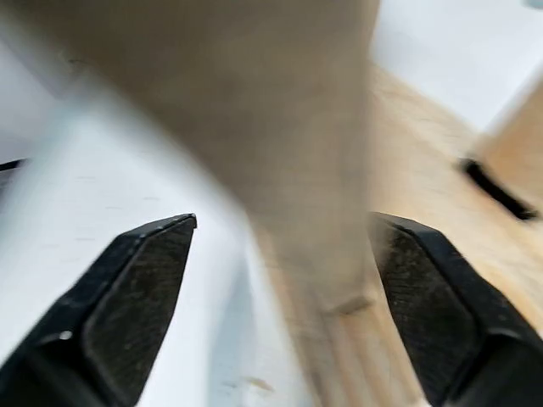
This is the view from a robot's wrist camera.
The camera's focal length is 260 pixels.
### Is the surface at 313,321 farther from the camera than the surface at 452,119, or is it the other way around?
the surface at 452,119

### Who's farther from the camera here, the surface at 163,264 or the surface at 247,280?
the surface at 247,280

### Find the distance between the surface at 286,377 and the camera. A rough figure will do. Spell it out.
eleven centimetres

